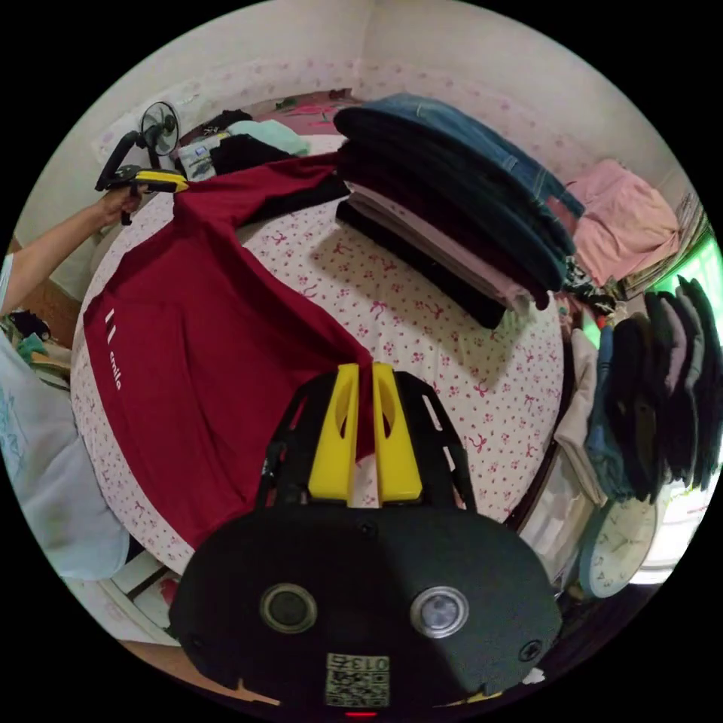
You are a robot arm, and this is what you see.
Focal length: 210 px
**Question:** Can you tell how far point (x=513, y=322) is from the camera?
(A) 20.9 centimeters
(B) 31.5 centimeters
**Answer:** B

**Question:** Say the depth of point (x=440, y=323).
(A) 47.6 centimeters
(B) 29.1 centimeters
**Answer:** B

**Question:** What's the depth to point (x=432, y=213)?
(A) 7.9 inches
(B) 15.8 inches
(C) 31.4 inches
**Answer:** A

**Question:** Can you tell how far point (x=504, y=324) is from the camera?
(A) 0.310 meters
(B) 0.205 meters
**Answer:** A

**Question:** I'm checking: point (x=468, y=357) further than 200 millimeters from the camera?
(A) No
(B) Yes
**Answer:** B

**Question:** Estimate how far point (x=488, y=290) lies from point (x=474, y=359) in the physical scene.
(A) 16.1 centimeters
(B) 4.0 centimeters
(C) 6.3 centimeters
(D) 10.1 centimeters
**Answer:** D

